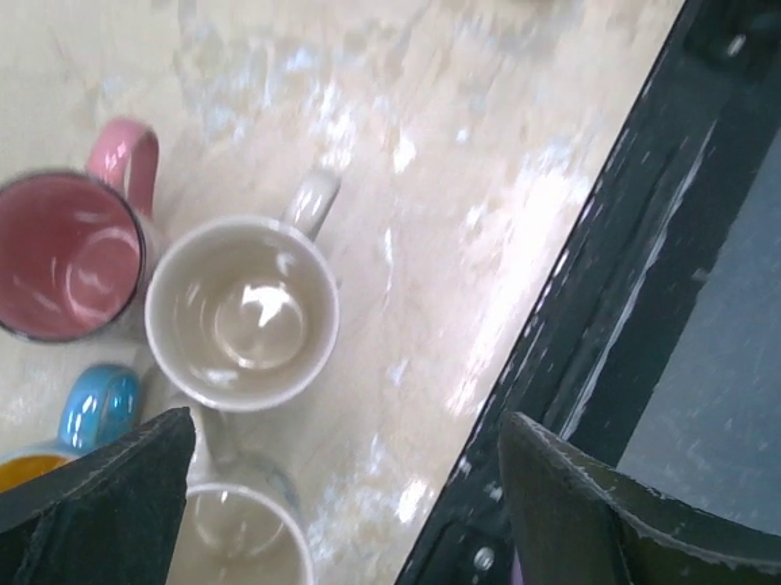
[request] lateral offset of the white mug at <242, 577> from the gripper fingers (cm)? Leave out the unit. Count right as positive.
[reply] -7.9
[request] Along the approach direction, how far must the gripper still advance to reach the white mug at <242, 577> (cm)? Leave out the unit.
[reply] 4.9
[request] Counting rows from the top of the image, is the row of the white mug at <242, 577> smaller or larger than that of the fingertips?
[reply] larger
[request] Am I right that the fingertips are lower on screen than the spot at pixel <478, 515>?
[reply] no
